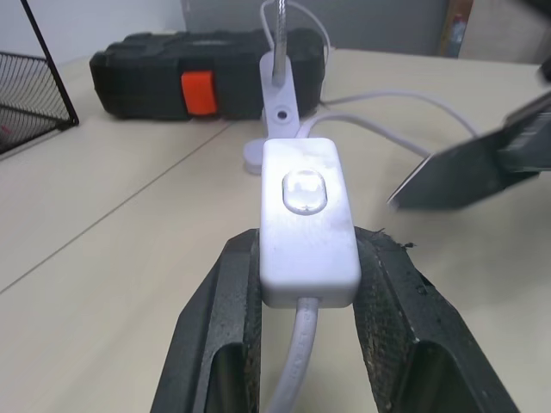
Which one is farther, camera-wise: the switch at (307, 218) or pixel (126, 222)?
pixel (126, 222)
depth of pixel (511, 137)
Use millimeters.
about 145 millimeters
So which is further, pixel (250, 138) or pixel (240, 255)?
pixel (250, 138)
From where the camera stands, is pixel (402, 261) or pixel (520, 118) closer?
pixel (402, 261)
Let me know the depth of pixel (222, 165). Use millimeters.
about 296 millimeters
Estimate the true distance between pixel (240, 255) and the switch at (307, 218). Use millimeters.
about 20 millimeters
